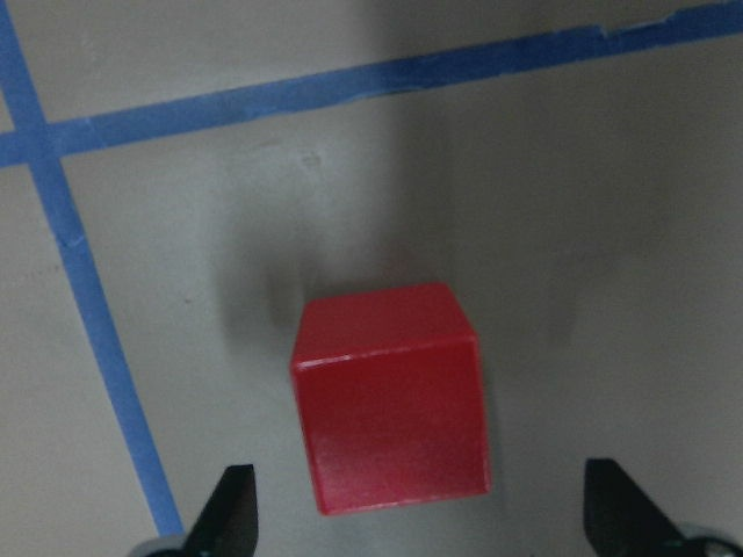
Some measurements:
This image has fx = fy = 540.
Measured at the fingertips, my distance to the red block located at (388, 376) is 3.9 cm.
